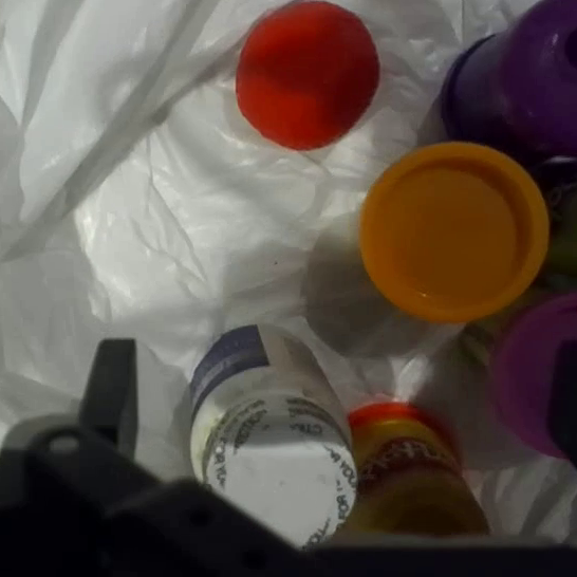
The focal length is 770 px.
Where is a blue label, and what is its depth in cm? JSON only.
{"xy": [237, 354], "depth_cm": 24.3}
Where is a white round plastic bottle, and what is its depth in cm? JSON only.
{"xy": [270, 447], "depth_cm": 19.8}
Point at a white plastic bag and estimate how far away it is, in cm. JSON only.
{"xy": [110, 217], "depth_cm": 26.7}
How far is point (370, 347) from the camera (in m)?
0.277
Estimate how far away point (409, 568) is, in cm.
9.2
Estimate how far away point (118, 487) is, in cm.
10.2
